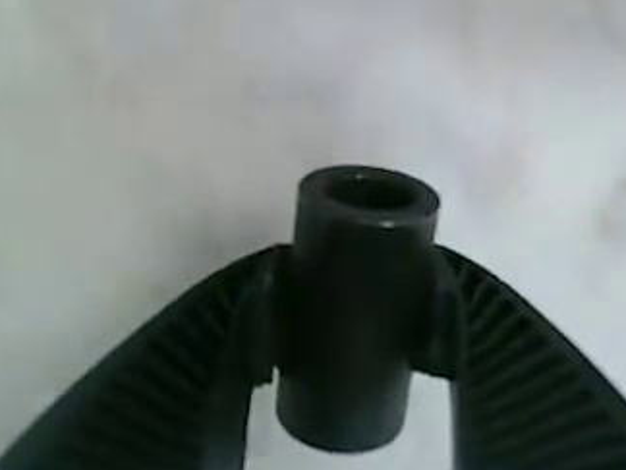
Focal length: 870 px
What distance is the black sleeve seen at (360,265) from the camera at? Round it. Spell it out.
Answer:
Four inches.
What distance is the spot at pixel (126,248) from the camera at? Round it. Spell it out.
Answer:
Six inches.
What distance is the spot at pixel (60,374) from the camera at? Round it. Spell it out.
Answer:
Six inches.
